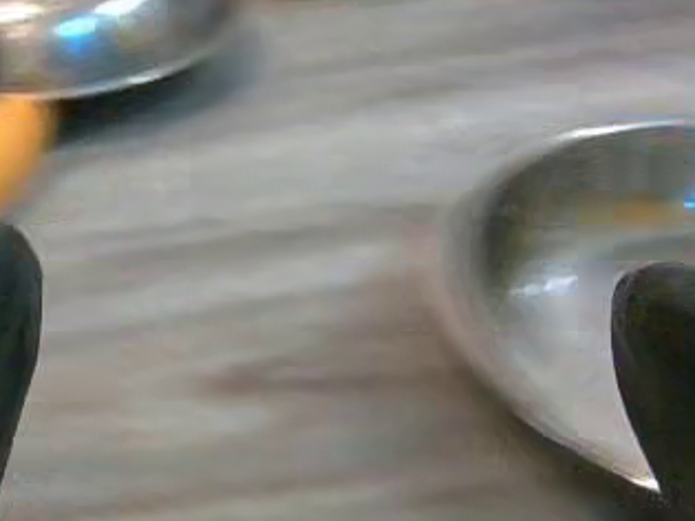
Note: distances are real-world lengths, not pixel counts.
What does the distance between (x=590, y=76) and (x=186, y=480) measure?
23.2 cm

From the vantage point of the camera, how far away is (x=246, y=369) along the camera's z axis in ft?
0.753

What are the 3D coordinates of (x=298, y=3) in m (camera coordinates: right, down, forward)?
(-0.023, -0.121, 0.417)

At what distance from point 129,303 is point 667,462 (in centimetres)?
18.3

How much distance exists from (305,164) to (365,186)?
0.083 feet

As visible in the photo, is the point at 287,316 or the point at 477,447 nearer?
the point at 477,447

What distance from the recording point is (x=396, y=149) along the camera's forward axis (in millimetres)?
311

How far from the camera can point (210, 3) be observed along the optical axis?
0.369 m

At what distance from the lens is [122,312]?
0.248 m

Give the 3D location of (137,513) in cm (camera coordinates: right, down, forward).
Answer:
(-4.6, 5.6, 19.7)

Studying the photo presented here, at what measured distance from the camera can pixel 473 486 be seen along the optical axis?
0.201 metres

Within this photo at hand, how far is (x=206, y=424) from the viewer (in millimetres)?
216

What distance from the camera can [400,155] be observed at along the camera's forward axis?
30.7cm

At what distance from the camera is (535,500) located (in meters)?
0.198

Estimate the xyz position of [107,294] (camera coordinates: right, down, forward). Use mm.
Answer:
(-69, 10, 254)

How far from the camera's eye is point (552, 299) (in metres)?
0.230

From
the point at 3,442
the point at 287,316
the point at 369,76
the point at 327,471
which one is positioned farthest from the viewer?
the point at 369,76

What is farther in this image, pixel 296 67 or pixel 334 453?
pixel 296 67

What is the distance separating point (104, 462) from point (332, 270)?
0.086 m

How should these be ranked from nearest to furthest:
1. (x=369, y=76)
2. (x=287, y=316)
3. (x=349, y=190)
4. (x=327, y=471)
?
(x=327, y=471)
(x=287, y=316)
(x=349, y=190)
(x=369, y=76)

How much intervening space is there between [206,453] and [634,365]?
0.428 feet

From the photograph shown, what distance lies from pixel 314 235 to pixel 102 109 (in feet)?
0.394

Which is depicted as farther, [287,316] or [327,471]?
[287,316]
